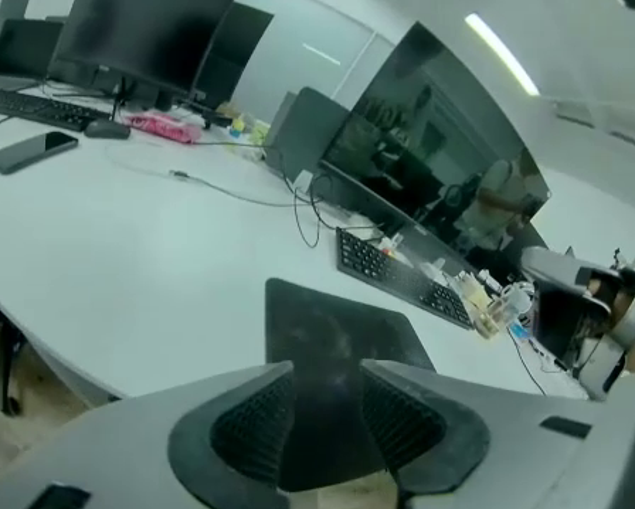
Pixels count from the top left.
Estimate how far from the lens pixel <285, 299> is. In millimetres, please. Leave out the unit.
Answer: 236
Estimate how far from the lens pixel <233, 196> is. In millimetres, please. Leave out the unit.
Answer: 355
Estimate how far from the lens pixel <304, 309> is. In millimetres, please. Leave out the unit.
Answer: 237
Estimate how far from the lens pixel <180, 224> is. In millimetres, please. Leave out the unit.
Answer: 236
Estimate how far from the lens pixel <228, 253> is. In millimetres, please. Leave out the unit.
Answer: 247
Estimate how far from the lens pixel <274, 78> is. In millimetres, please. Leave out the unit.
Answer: 2178
